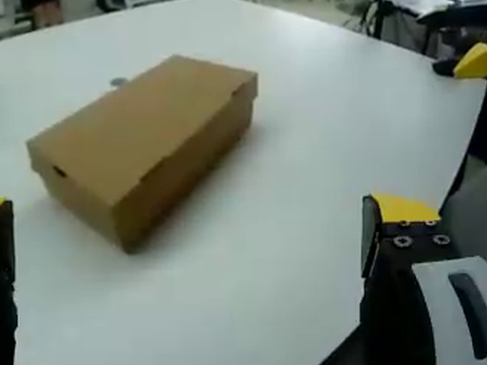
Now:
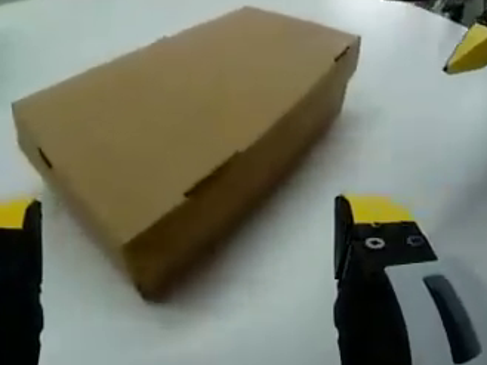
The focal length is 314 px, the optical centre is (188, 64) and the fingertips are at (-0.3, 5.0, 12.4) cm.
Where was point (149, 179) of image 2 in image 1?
[120, 173]
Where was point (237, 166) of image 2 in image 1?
[168, 164]
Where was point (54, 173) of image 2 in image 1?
[66, 179]
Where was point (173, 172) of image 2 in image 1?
[132, 167]
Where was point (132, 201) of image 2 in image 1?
[113, 181]
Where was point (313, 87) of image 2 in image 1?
[215, 115]
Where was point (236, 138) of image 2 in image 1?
[163, 148]
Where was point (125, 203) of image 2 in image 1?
[109, 182]
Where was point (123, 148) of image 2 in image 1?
[104, 160]
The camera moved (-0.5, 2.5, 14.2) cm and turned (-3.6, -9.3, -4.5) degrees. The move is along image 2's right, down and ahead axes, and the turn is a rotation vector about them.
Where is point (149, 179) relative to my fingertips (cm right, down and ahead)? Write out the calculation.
Same point in image 1: (120, 173)
Lens distortion: too large to triangulate
Depth ≈ 14.7 cm
Right of the camera ≈ -1.9 cm
Down from the camera ≈ 5.7 cm
Offset = (right, down, depth) - fingertips = (-1.9, 5.7, 14.7) - (-0.3, 5.0, 12.4) = (-1.6, 0.7, 2.3) cm
Is that point where the fingertips would close? no
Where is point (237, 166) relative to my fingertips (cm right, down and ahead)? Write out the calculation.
Same point in image 1: (168, 164)
Lens distortion: too large to triangulate
Depth ≈ 16.4 cm
Right of the camera ≈ 2.7 cm
Down from the camera ≈ 5.6 cm
Offset = (right, down, depth) - fingertips = (2.7, 5.6, 16.4) - (-0.3, 5.0, 12.4) = (3.0, 0.6, 4.0) cm
Is that point where the fingertips would close? no
